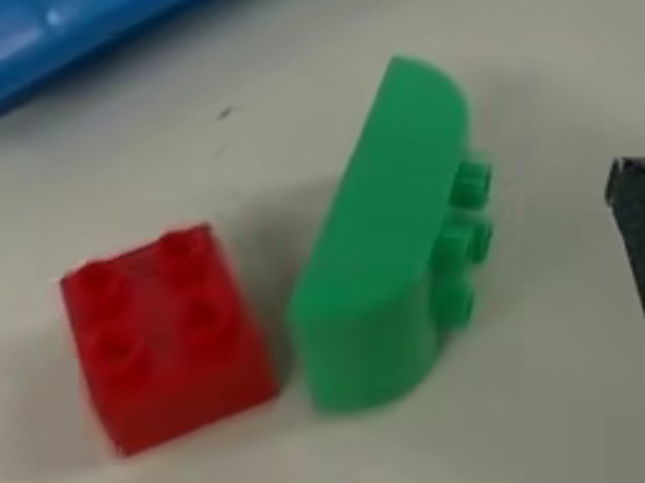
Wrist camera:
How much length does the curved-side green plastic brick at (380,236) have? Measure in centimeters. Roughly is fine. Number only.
7

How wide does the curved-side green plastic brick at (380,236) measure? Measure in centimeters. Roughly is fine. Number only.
3

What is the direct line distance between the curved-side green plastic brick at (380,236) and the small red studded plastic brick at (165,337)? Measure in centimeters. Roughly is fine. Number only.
4

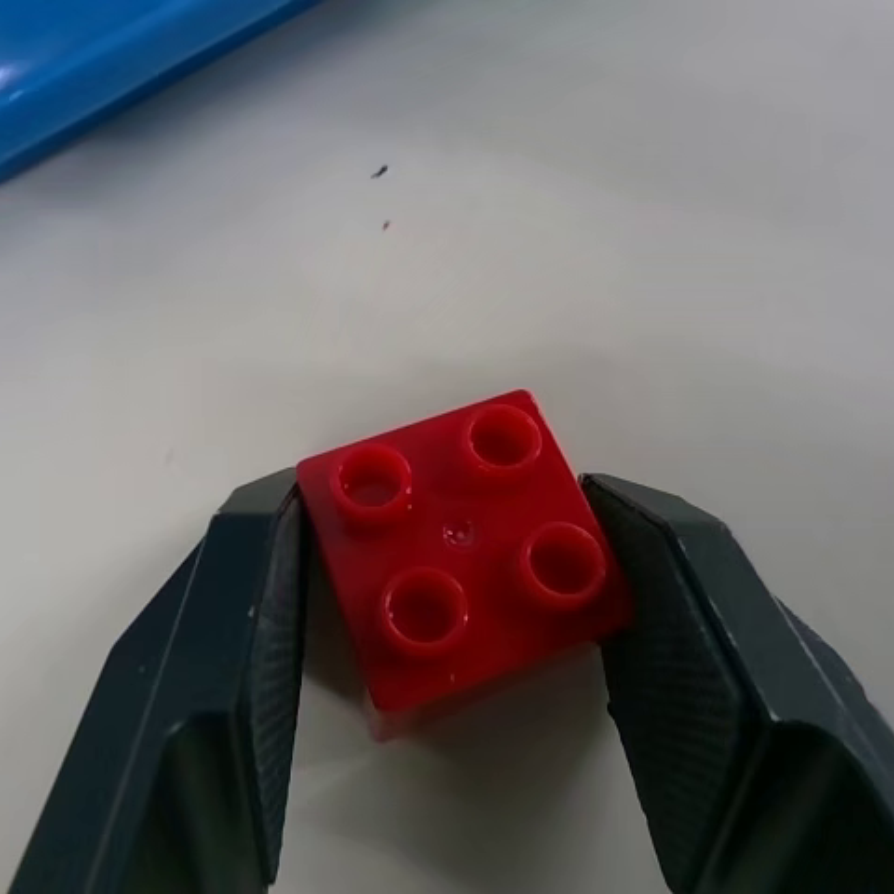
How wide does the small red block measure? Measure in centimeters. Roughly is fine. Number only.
3

